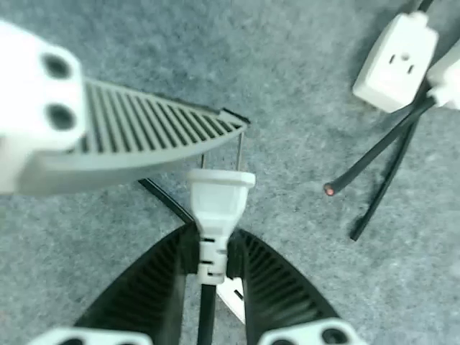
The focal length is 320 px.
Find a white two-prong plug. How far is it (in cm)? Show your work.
Pixel: (216, 196)
Edges: (215, 285), (222, 169)
Size in the image = √((222 − 215)² + (285 − 169)²) = 116 px
Real size ≈ 4.2 cm
Depth = focal length × real size ÷ size in the image = 320 × 4.2 ÷ 116 = 11.6 cm
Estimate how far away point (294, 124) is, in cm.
19.7
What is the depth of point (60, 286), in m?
0.183
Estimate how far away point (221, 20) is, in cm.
19.9
